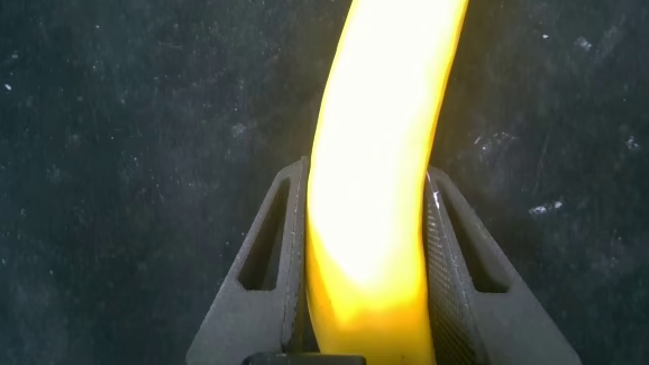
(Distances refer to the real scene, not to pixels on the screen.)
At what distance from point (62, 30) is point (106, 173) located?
0.161ft

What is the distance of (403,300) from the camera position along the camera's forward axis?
8.5cm

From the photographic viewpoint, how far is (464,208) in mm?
91

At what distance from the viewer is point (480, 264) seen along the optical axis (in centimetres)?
8.2

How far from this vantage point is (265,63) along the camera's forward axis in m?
0.115

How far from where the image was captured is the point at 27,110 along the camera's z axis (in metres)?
0.121

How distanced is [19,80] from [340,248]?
0.121 meters

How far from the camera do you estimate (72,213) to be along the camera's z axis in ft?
0.390

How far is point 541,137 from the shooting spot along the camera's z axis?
106 mm

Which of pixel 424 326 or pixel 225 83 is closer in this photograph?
pixel 424 326

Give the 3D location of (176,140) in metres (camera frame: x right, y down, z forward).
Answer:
(-0.047, -0.013, 0.117)

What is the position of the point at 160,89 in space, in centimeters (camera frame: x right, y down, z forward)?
(-5.2, -3.0, 11.8)

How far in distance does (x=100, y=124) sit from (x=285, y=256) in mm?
82

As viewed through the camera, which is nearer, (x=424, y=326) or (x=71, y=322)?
(x=424, y=326)

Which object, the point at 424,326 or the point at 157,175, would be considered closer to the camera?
the point at 424,326

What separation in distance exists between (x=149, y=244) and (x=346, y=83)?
3.13 inches

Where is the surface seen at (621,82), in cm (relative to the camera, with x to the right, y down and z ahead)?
(8.6, -2.9, 10.4)

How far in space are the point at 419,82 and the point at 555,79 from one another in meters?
0.049

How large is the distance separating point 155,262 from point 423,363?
85mm

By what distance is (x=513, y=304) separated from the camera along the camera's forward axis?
7.2cm

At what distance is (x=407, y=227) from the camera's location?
8.7 cm
